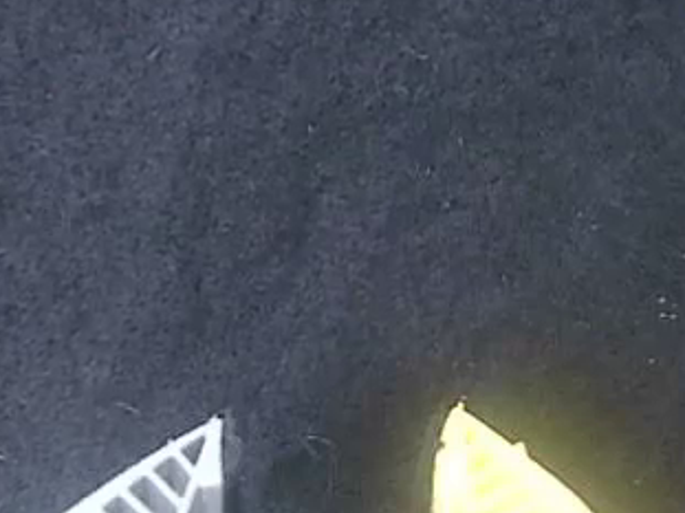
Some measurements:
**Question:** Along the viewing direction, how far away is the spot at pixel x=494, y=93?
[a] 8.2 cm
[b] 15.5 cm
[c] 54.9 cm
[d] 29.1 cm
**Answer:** [b] 15.5 cm

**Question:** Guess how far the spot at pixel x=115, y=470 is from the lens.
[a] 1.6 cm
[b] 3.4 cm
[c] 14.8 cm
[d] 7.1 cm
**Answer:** [c] 14.8 cm

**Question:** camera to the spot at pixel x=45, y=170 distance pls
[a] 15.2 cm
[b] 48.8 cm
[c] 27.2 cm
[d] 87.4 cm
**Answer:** [a] 15.2 cm

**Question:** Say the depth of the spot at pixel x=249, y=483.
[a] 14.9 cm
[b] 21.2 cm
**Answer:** [a] 14.9 cm

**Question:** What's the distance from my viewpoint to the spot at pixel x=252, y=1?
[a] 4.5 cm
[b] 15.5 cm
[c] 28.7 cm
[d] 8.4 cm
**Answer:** [b] 15.5 cm

